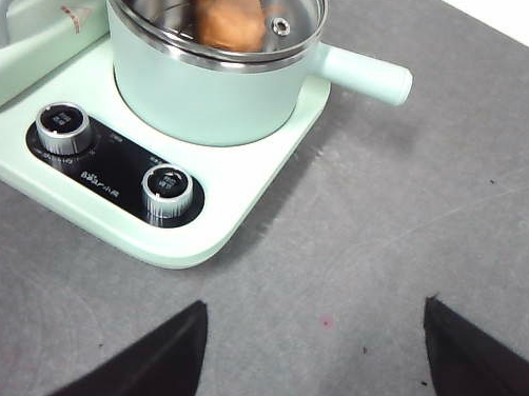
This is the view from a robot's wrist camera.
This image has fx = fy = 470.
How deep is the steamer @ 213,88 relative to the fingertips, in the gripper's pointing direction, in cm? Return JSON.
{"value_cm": 22.6}

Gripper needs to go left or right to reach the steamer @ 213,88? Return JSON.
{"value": "left"}

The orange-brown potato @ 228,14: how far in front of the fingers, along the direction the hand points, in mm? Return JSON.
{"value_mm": 266}

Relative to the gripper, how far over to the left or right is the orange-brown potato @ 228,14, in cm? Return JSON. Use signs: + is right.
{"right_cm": -6.3}

